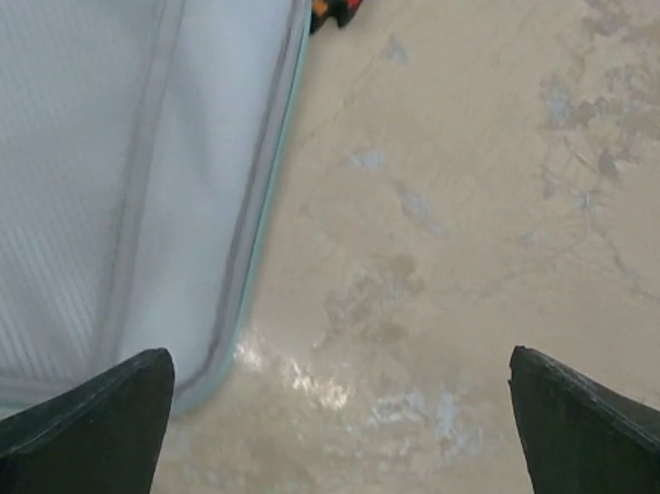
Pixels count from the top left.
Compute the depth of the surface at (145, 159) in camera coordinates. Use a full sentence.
From the lens, the surface at (145, 159) is about 0.261m away.

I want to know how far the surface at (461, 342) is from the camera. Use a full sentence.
From the lens, the surface at (461, 342) is about 0.324m away.

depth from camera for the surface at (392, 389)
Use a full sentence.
The camera is separated from the surface at (392, 389) by 0.308m.

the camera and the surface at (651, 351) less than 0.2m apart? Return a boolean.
false

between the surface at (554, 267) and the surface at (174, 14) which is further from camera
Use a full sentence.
Looking at the surface at (554, 267) and the surface at (174, 14), the one further back is the surface at (554, 267).

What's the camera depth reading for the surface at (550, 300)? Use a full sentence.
Along the camera's viewing axis, the surface at (550, 300) is 0.344m out.

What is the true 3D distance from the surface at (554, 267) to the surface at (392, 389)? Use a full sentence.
As the crow flies, the surface at (554, 267) to the surface at (392, 389) is 0.127m.

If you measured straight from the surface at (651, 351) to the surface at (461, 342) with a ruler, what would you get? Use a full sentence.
The surface at (651, 351) and the surface at (461, 342) are 0.132m apart.

